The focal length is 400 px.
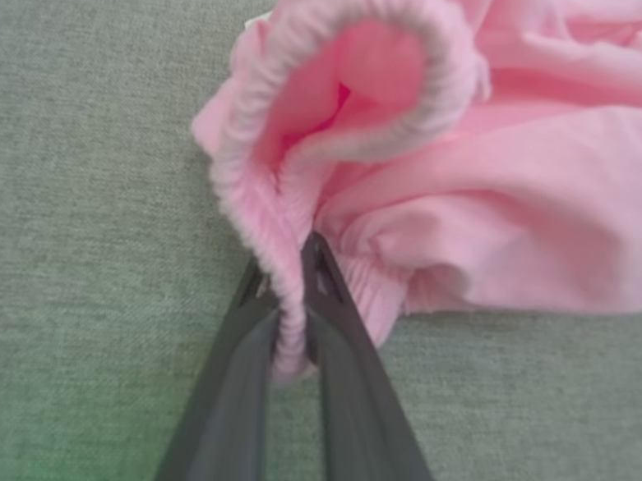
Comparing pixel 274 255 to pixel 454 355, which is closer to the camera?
pixel 274 255

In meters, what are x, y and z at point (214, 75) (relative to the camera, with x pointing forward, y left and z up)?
(0.120, 0.033, 0.052)

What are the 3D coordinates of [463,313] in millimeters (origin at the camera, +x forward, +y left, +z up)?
(111, -37, -19)

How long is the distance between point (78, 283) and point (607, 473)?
136 millimetres

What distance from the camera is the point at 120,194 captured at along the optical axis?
96mm

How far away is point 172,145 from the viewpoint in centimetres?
10.6

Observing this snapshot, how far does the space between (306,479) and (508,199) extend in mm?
71

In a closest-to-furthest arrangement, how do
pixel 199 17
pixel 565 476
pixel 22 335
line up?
pixel 22 335, pixel 565 476, pixel 199 17

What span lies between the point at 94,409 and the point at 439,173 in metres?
0.09

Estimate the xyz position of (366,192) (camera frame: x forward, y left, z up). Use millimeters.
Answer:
(91, -10, 11)

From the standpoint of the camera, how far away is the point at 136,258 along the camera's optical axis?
0.300 ft

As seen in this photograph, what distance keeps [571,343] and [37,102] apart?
0.16m

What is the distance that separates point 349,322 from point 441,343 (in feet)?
0.13

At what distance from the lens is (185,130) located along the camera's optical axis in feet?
0.36

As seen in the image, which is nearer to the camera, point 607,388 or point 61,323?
point 61,323

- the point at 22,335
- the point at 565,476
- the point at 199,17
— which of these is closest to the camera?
the point at 22,335

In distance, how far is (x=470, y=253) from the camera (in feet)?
0.27

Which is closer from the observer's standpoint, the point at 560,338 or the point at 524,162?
the point at 524,162

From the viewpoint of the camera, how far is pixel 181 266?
94mm

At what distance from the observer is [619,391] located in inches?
4.59

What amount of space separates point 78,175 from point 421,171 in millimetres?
83

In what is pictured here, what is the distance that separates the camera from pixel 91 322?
3.29 inches

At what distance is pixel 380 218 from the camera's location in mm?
90
